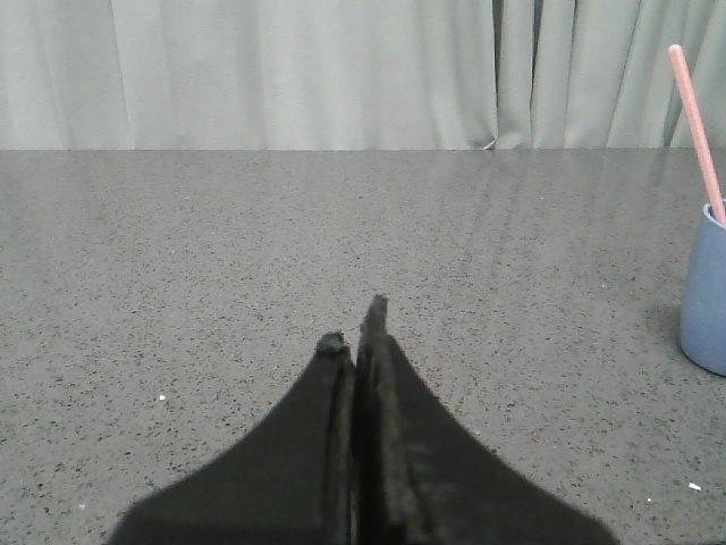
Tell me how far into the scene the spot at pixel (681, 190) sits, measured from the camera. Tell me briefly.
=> Depth: 27.8 in.
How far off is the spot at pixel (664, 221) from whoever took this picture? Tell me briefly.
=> About 24.3 in from the camera.
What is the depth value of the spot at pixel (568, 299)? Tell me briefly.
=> The depth is 18.4 in.
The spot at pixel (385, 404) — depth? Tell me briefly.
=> Around 3.4 in.
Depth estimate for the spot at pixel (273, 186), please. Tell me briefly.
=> It's 26.8 in away.
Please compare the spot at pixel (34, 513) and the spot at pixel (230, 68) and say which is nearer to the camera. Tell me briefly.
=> That would be the spot at pixel (34, 513).
